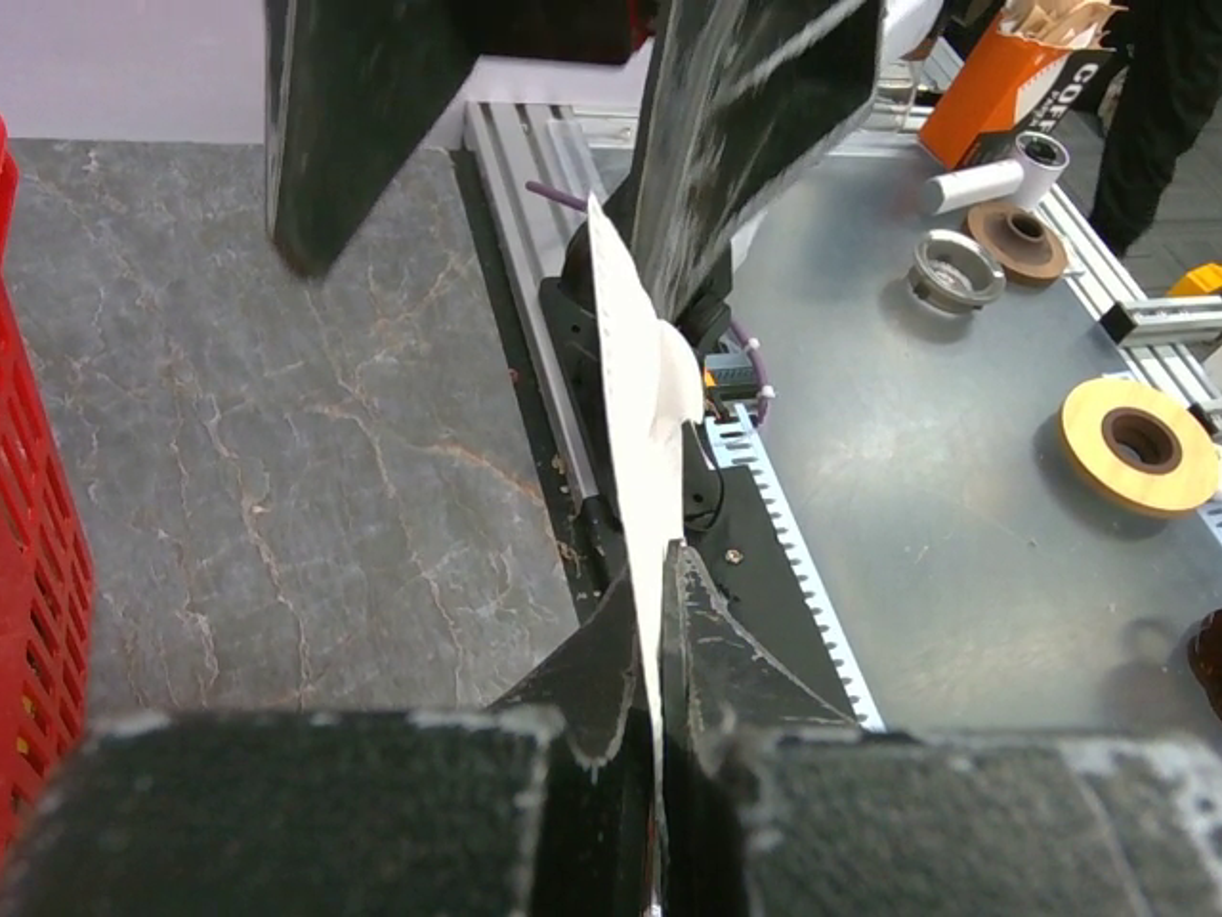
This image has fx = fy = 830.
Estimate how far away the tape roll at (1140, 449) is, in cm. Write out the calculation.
True size ≈ 11.9 cm
Edge pixels: (1077, 387), (1197, 507)
Size in the image = √((1197 - 1077)² + (507 - 387)²) = 170 px
Depth = focal length × true size / size in the image = 830 × 11.9 / 170 = 58.1 cm
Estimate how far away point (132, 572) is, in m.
0.397
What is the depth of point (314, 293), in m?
0.524
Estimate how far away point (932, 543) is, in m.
0.537
